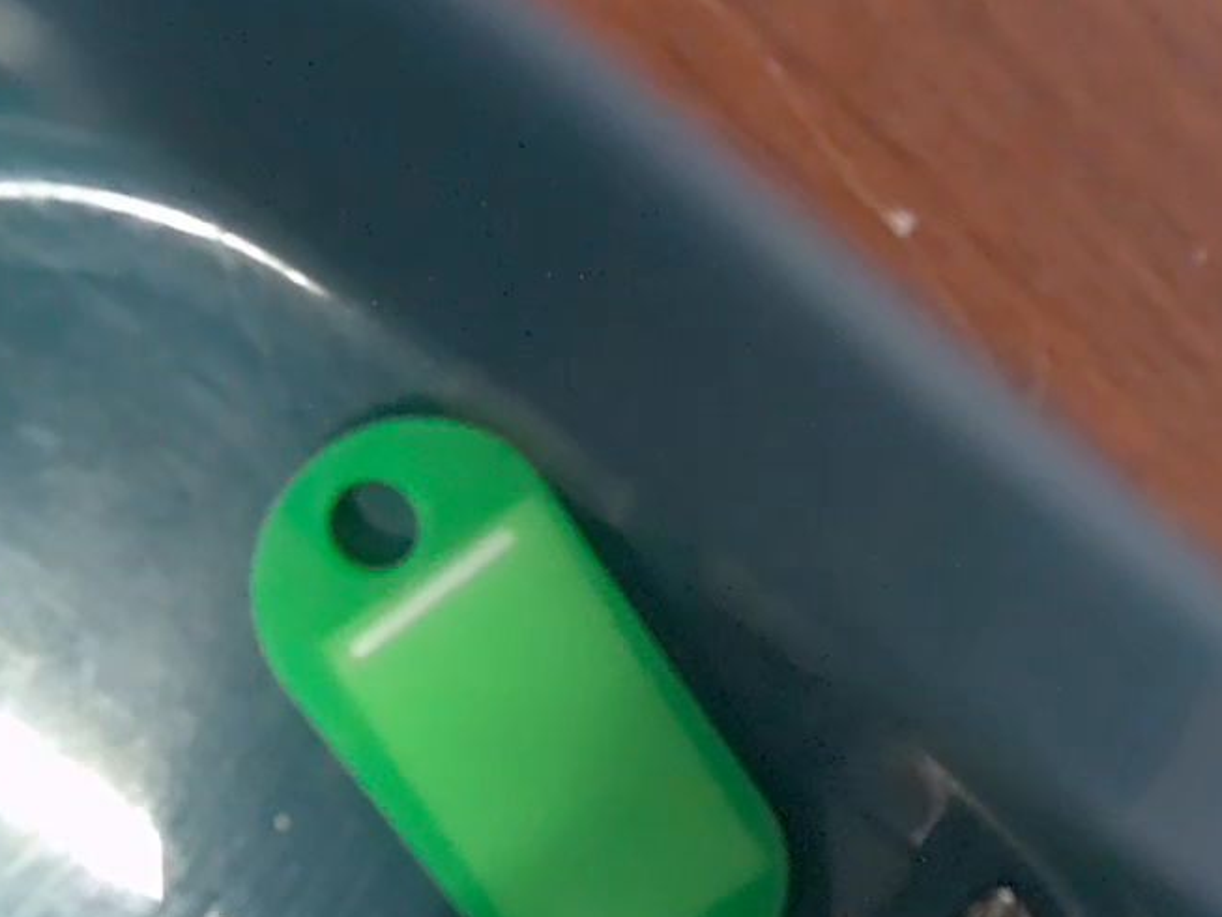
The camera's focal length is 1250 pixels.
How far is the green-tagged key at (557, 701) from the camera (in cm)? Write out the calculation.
Real size ≈ 2.3 cm
Opposite edges: (391, 822), (649, 636)
Size in the image = √((649 − 391)² + (822 − 636)²) = 318 px
Distance = focal length × real size / size in the image = 1250 × 2.3 / 318 = 9.0 cm
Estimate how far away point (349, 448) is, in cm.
9.0
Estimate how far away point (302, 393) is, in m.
0.091
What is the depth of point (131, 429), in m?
0.090
